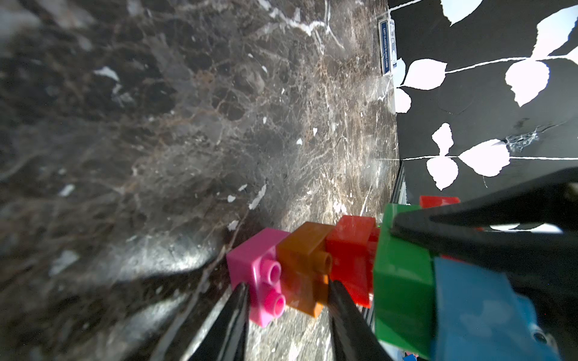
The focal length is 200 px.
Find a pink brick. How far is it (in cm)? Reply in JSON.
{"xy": [253, 265], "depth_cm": 9.1}
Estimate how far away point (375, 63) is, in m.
0.363
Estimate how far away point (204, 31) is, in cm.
9.2
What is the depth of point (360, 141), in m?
0.285
